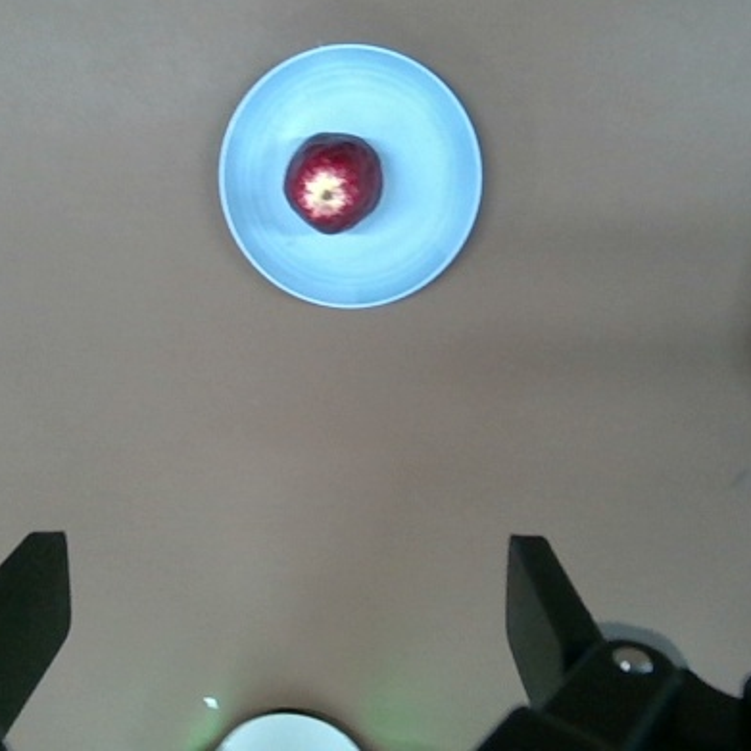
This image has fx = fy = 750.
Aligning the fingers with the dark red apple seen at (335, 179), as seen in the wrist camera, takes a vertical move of 11 centimeters up.
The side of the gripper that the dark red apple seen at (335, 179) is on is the right.
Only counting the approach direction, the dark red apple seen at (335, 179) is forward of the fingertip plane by 36 centimeters.
